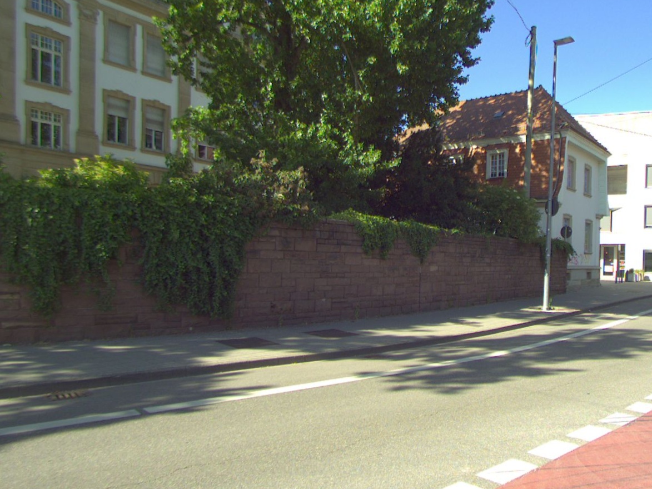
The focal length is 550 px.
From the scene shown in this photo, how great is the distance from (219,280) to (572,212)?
2328cm

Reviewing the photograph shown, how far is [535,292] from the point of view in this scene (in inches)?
885

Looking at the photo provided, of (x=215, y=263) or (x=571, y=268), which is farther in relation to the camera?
(x=571, y=268)

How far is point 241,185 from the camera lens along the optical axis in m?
12.1

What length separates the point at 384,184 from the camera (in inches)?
777

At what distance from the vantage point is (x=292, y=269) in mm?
12479

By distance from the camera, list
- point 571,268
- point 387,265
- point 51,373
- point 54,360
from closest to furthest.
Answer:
point 51,373 → point 54,360 → point 387,265 → point 571,268

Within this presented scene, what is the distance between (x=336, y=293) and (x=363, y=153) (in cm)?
462

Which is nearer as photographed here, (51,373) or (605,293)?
(51,373)

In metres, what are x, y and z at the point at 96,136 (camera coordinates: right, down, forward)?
(-12.16, -5.54, 31.40)

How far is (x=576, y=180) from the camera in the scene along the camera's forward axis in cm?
2892

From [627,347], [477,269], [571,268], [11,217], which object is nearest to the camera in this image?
[11,217]

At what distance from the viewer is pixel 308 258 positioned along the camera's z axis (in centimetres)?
1278

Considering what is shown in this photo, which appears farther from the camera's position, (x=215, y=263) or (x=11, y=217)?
(x=215, y=263)

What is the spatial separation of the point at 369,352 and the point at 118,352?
4.21m

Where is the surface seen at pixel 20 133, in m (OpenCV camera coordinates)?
(-14.75, -5.17, 28.87)

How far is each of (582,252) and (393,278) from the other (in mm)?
19688

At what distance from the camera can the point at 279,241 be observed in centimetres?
1226

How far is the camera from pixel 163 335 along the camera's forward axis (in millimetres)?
10497

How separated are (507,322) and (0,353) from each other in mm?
10756

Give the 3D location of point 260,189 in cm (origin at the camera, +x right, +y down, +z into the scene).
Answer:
(-137, -112, 1205)

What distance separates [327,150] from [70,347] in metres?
8.54

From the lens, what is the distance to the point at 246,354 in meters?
9.05
